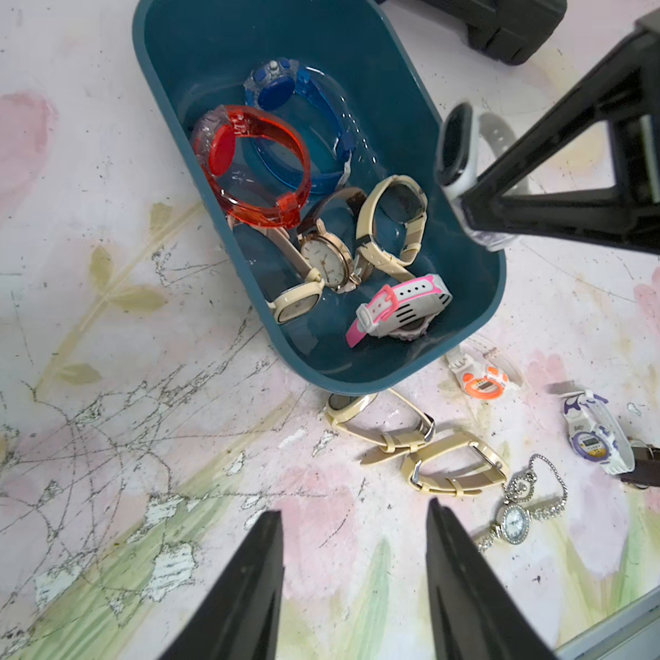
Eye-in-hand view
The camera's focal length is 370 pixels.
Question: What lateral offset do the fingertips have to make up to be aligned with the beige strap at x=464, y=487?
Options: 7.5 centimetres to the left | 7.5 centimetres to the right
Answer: 7.5 centimetres to the right

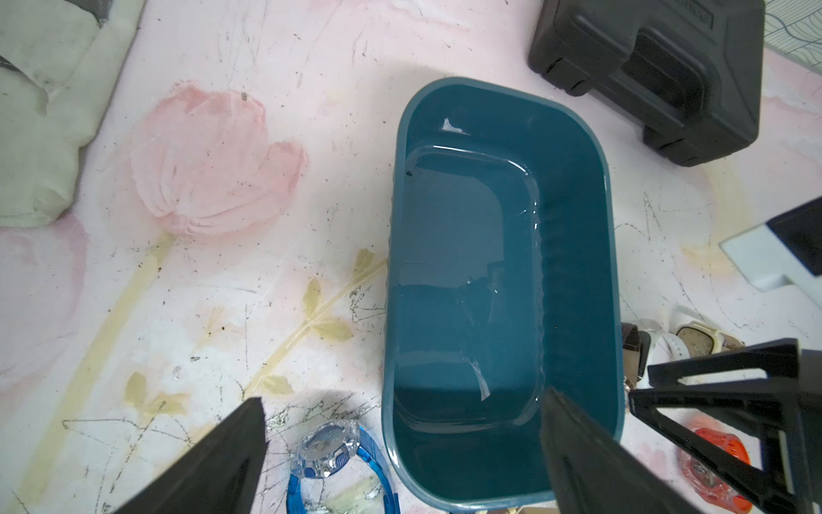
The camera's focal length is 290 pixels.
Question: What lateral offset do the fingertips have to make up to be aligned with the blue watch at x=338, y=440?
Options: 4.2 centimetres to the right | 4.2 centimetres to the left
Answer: 4.2 centimetres to the left

